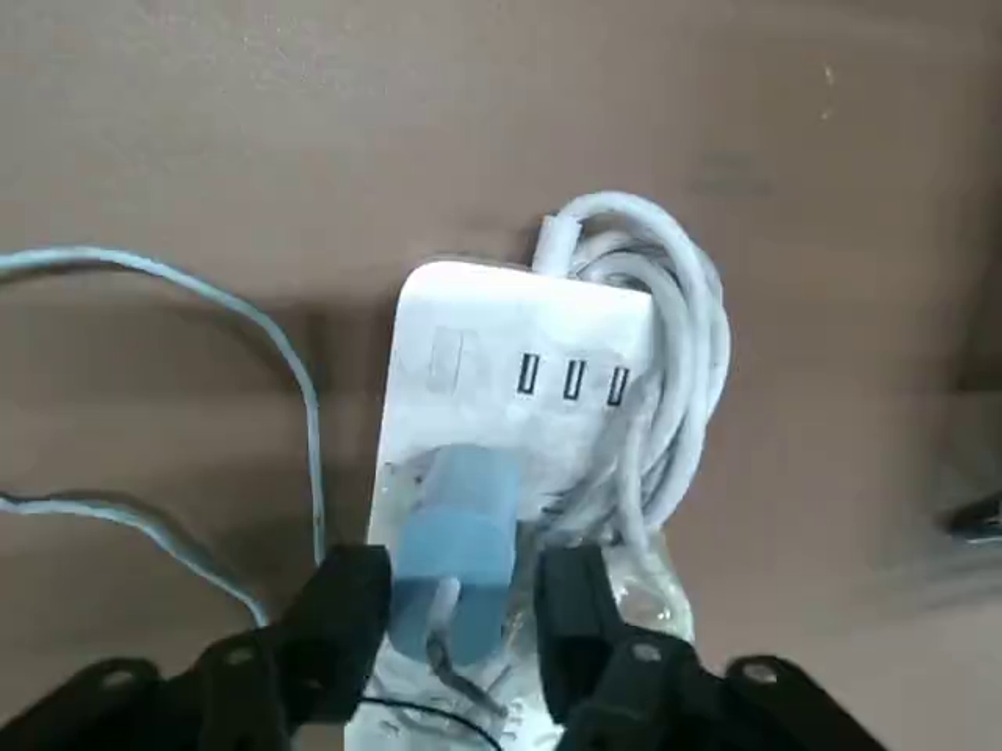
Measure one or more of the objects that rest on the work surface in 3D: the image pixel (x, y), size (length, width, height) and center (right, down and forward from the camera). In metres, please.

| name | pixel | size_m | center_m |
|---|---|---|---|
| white power strip | [536, 366] | [0.086, 0.069, 0.044] | [-0.002, 0.009, 0.192] |

